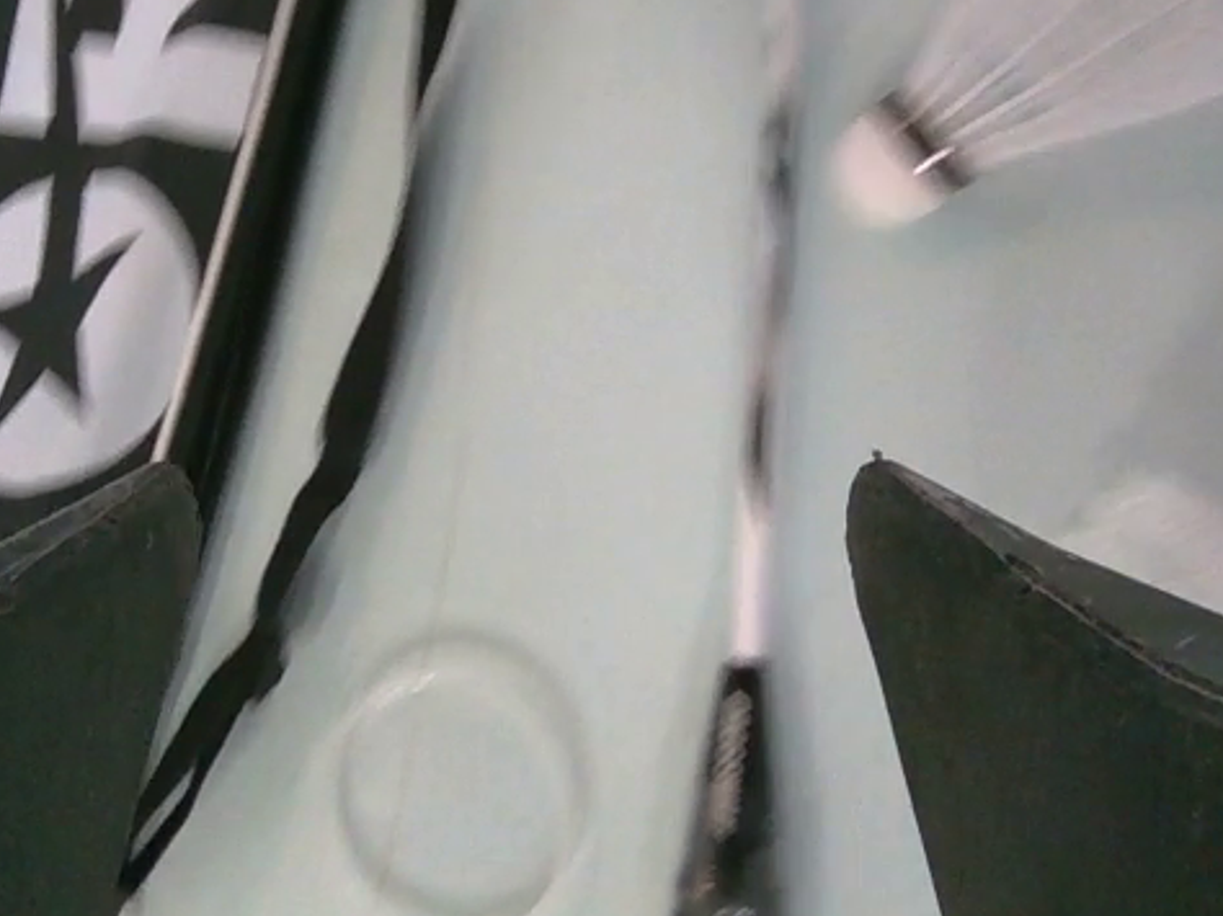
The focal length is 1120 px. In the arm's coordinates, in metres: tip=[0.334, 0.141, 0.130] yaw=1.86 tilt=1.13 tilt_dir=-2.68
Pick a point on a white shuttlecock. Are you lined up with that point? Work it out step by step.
White shuttlecock: pixel (1100, 29)
Going straight down, the gripper lands at: (700, 532)
Offset right in the image ≈ 0.090 m
Offset up in the image ≈ 0.092 m
Image right, in the arm's axes = (cos(yaw), sin(yaw)) = (cos(1.86), sin(1.86)) = (-0.285, 0.958)
Image up, in the arm's axes = (-sin(yaw), cos(yaw)) = (-0.958, -0.285)
Move = offset right × image right + offset up × image up = 0.090 × (-0.285, 0.958) + 0.092 × (-0.958, -0.285) = (-0.114, 0.060) m
New position = tip + move = (0.334, 0.141) + (-0.114, 0.060) = (0.220, 0.201) m
Distance to move = √((-0.114)² + 0.060²) = 0.129 m
Lined up (within 0.02 m)? 0.129 ≥ 0.02, so no
